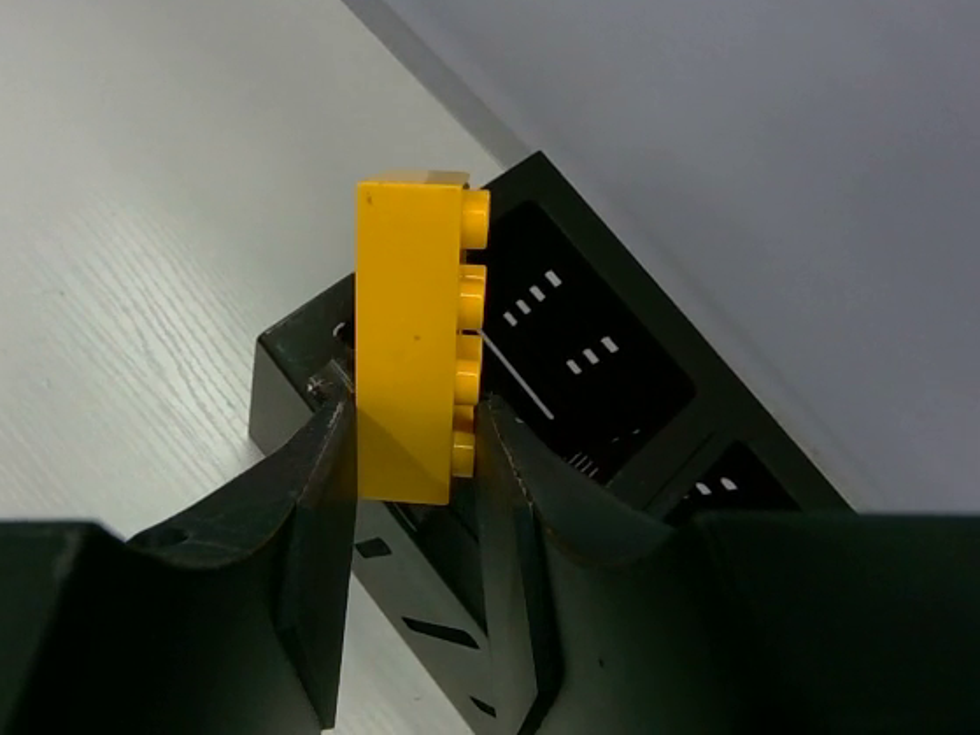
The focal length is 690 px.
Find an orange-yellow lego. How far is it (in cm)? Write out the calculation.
Pixel: (418, 297)
Endpoints: (356, 336), (480, 339)
Size in the image = sqrt((480 - 356)^2 + (339 - 336)^2) = 124 px
True size: about 2.4 cm
Distance from the camera = focal length * true size / size in the image = 690 * 2.4 / 124 = 13.4 cm
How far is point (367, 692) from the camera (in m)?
0.27
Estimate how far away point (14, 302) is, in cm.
28.4
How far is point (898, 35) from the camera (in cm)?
23.2
